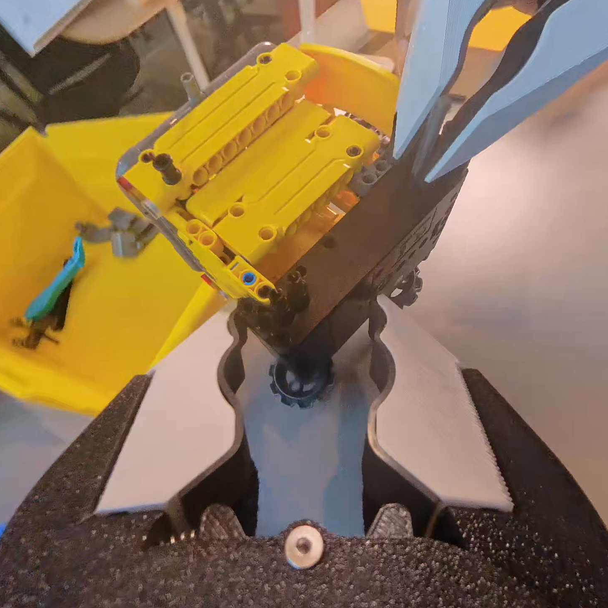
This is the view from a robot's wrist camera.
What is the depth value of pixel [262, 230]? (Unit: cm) Approx. 12.9 cm.
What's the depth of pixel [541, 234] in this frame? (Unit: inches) Approx. 8.9 in.
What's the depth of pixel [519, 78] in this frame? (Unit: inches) Approx. 4.1 in.
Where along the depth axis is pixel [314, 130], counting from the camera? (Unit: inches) Approx. 5.8 in.
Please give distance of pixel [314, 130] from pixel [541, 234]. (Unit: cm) Approx. 17.7 cm.
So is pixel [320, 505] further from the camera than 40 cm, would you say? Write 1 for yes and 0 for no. 0
